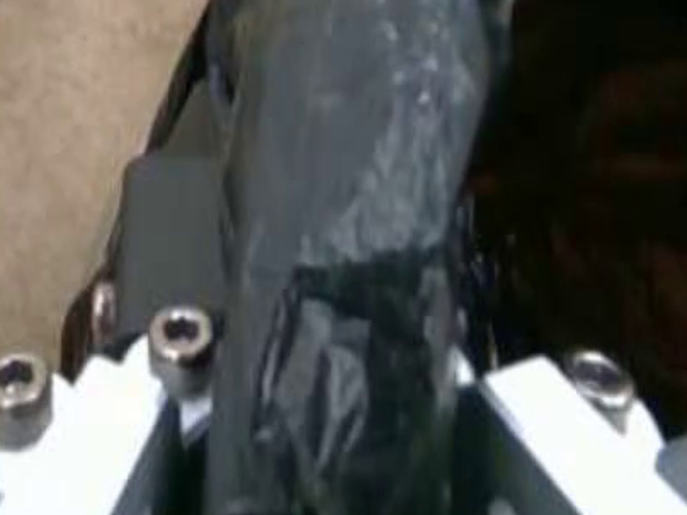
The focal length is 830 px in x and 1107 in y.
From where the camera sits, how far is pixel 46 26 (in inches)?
24.16

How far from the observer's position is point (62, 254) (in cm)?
55.7

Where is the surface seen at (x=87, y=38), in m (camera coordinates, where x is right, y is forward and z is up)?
(-0.201, 0.629, 0.129)

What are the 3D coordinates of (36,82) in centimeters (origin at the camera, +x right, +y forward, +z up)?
(-23.0, 59.2, 9.8)

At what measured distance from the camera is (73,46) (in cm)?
62.0

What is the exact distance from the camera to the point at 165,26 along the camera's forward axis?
0.670 m

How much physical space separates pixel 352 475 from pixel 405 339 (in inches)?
0.42

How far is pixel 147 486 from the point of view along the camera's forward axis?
84 mm

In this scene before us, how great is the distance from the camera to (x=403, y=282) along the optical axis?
80 mm

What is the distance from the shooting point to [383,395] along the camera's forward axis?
0.081 metres

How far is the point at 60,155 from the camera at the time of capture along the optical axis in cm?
58.2

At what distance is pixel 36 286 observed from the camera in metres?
0.540

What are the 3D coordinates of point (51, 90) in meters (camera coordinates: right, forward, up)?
(-0.219, 0.596, 0.093)
